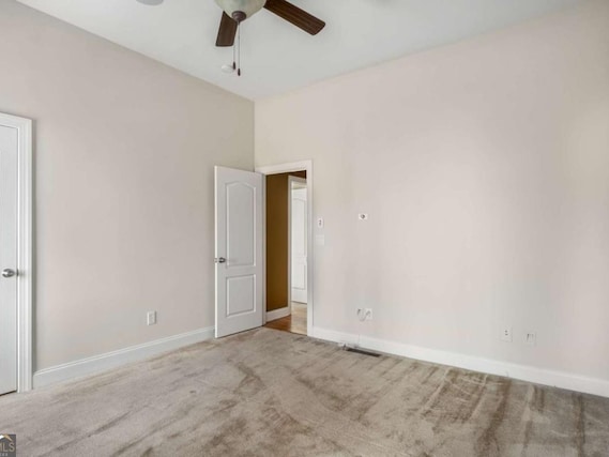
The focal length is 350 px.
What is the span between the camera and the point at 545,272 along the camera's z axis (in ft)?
10.00

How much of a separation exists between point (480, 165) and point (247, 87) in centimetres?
286

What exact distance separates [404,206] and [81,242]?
3.14 m

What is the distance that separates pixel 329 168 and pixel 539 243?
2241mm

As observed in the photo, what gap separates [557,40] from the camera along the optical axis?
3.02 meters

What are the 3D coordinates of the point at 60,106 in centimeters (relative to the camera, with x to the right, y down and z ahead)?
(-214, -107, 302)

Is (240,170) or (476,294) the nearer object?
(476,294)

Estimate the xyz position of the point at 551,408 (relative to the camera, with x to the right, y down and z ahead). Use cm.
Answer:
(179, 131, 266)

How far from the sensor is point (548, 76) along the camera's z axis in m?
3.05

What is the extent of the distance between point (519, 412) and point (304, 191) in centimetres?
521

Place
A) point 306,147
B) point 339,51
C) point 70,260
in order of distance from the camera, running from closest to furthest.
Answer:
point 70,260 < point 339,51 < point 306,147

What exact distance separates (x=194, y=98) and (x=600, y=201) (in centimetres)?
405

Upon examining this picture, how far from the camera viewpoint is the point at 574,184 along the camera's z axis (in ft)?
9.65

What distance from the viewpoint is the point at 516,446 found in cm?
219

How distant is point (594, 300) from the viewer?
9.43 feet

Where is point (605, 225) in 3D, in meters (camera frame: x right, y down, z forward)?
(2.32, -0.02, 2.84)

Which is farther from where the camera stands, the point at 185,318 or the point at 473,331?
the point at 185,318

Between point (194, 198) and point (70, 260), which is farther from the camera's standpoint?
point (194, 198)

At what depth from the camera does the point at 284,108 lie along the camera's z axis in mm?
4684

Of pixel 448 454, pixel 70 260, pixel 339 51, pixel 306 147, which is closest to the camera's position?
pixel 448 454

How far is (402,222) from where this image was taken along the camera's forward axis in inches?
148

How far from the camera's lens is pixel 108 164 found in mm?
3346

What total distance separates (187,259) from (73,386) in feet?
5.34
